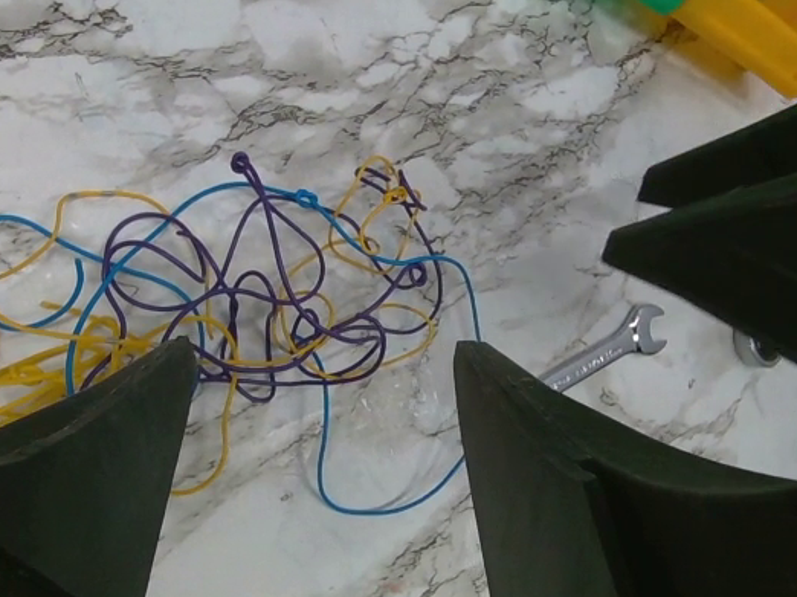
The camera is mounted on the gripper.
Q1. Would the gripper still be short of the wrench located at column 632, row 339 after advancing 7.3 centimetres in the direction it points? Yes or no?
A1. Yes

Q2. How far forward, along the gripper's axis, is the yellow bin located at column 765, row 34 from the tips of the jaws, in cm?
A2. 24.5 centimetres

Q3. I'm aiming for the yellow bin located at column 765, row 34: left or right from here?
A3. Right

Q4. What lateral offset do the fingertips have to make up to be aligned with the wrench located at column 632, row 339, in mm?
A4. Right 163 millimetres

